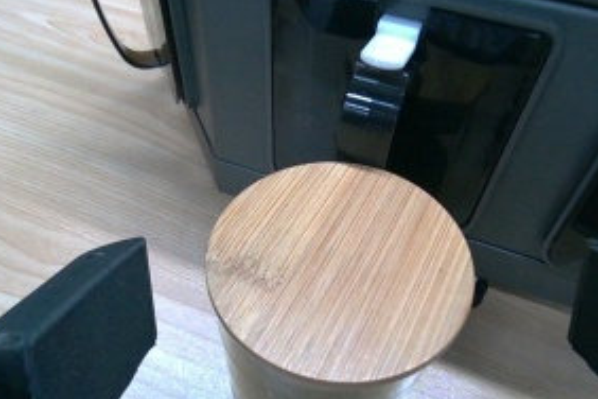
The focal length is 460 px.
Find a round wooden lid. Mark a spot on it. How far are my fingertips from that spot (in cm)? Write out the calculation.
Where the fingertips would meet: pixel (355, 257), depth ≈ 11.2 cm
Round wooden lid: pixel (340, 262), depth ≈ 11.5 cm
Ahead = object depth − fingertip depth = 11.5 − 11.2 = 0.3 cm
Right of the fingertips ≈ -0.4 cm
Down from the fingertips ≈ 0.1 cm
Straight-line distance = √(ahead² + right² + down²) = √(0.3² + (-0.4)² + 0.1²) = 0.5 cm
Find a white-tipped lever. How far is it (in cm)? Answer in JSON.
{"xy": [387, 51], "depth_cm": 12.4}
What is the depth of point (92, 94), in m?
0.29
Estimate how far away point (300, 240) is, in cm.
11.9
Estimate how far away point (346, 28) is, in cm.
13.8
